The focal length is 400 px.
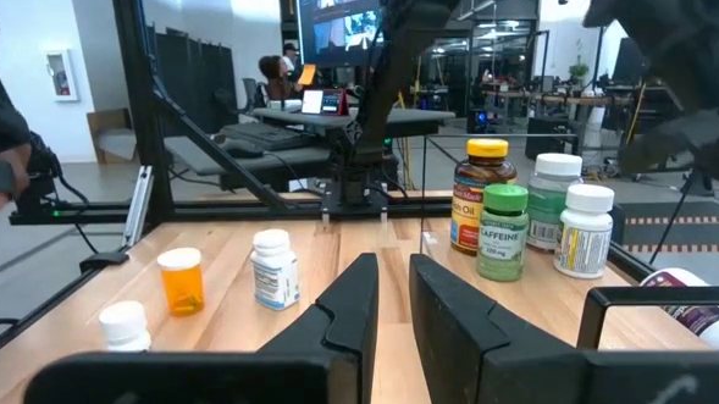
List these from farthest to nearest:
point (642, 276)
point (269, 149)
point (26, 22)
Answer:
point (26, 22)
point (269, 149)
point (642, 276)

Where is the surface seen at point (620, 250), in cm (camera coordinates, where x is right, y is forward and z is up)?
(37.3, 56.1, -7.0)

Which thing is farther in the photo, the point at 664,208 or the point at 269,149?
the point at 664,208

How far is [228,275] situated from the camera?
0.547m

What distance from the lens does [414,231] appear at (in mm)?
684

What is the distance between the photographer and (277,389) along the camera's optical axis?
0.118 feet

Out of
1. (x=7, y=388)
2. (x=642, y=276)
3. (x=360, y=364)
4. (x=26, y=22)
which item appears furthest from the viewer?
(x=26, y=22)

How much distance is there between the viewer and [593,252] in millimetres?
413

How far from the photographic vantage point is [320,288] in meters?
0.502

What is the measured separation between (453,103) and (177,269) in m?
4.764

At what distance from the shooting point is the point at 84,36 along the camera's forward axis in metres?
4.246

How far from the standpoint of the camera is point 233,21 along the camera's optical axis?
503.0 centimetres

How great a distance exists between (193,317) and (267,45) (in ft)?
17.263

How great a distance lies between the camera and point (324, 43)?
53.66 inches

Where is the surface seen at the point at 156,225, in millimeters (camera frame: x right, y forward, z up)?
(-382, 743, -44)

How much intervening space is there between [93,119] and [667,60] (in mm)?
5339

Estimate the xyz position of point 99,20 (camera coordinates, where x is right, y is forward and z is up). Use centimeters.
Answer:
(-284.2, 427.1, 198.8)

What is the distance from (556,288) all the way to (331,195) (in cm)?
47.7

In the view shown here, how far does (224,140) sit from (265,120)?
0.906ft

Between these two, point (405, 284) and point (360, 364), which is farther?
point (405, 284)

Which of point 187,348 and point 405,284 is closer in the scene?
point 187,348

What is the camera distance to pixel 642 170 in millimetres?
273

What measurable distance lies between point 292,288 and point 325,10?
1.139 m
